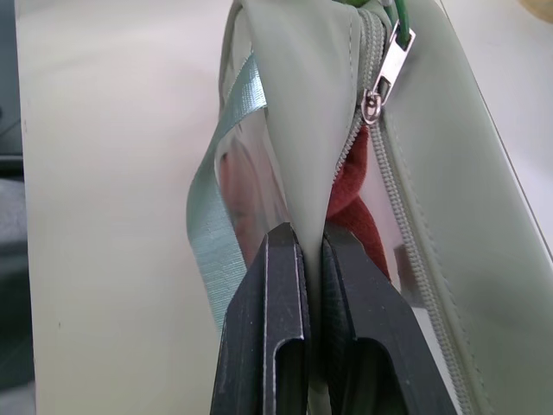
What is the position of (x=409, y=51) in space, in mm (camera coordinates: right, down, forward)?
(43, -49, 106)

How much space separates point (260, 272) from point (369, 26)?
0.078 meters

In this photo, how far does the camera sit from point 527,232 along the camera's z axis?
8.1cm

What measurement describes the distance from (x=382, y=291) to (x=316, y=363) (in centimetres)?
2.2

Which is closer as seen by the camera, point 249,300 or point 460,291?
point 249,300

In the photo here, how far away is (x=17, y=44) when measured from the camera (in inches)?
10.16

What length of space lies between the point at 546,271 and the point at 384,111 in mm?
59

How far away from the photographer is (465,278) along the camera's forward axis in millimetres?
86

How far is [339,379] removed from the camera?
6.4cm

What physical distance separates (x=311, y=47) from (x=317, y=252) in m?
0.053

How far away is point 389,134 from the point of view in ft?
0.332

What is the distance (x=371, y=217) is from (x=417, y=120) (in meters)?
0.031

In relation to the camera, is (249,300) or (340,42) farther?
(340,42)

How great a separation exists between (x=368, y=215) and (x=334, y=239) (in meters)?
0.032

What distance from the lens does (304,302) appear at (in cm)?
6.4

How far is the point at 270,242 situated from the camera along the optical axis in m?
0.074

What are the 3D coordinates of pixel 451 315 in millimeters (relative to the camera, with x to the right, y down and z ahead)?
(46, 28, 87)

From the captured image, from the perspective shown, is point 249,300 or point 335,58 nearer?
point 249,300

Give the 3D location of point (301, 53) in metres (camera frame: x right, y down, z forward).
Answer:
(0.007, -0.039, 0.087)

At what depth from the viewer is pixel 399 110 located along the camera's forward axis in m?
0.102

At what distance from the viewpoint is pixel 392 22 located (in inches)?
3.98
